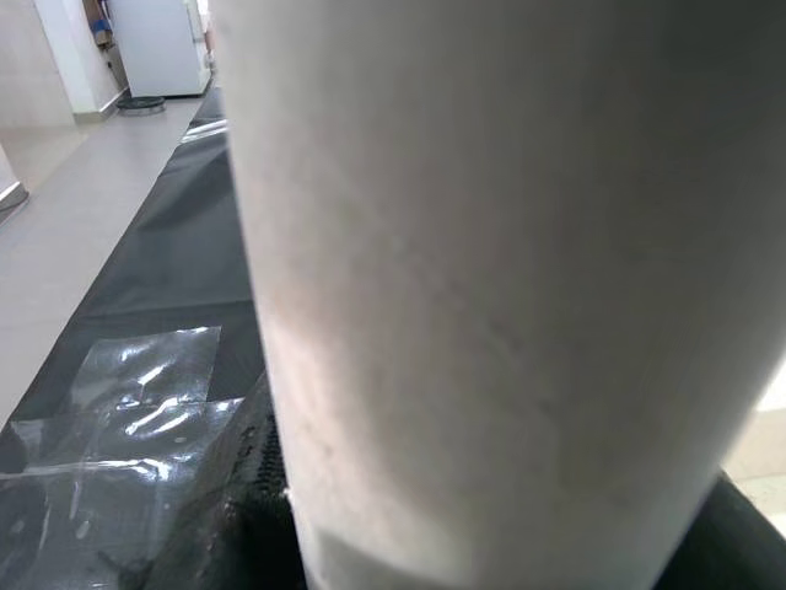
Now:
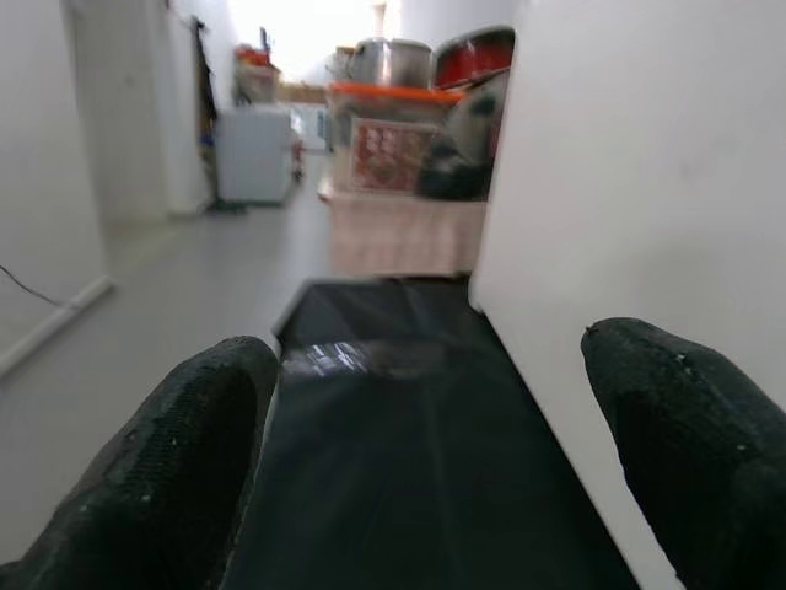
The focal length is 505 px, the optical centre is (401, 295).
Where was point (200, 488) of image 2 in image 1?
on the gripper
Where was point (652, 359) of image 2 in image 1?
on the gripper
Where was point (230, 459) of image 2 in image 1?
on the gripper
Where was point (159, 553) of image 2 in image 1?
on the gripper
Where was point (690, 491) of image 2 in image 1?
on the gripper
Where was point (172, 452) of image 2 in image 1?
on the gripper
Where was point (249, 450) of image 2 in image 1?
on the gripper
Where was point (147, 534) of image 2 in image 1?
on the gripper
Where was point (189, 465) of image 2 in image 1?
on the gripper
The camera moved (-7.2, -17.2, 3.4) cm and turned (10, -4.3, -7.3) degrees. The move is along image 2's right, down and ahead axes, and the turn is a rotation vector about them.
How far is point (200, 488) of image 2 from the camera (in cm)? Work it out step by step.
Match in image 1: it moves with the camera, so can't triangulate
Depth by eye ≈ 6.7 cm
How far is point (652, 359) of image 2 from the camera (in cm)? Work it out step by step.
Match in image 1: it moves with the camera, so can't triangulate
Depth by eye ≈ 7.8 cm
